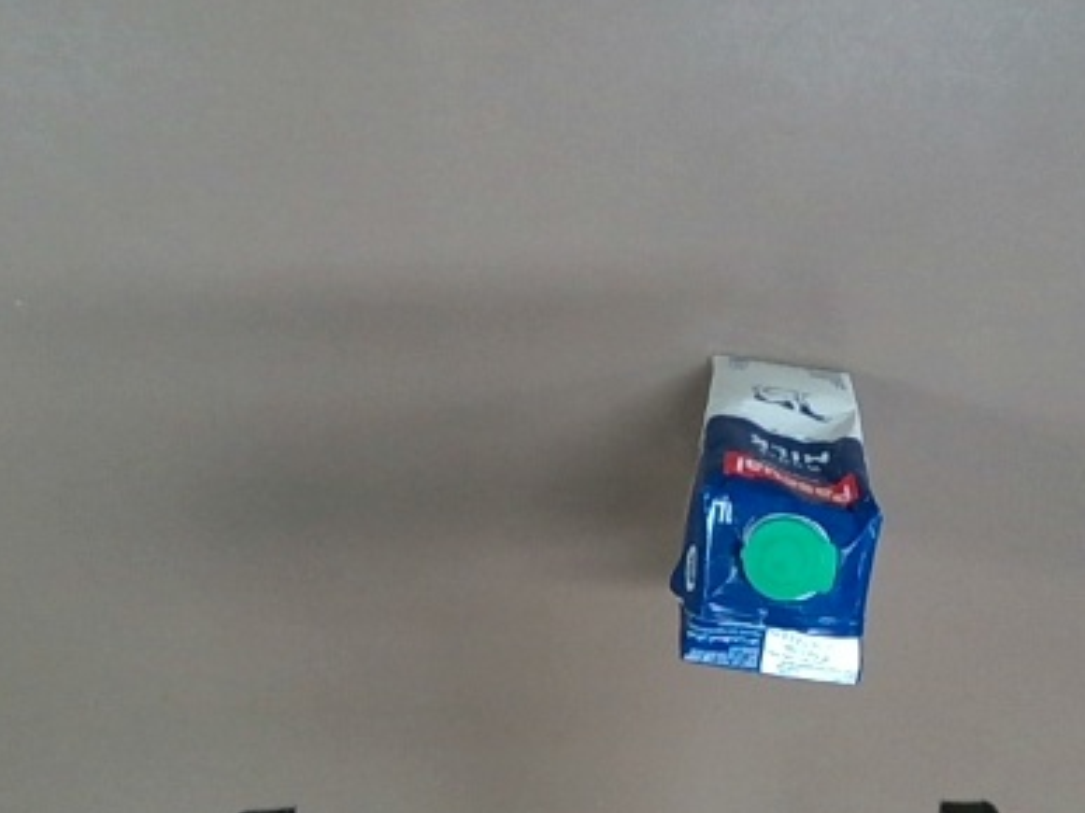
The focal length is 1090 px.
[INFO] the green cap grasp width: 4 centimetres
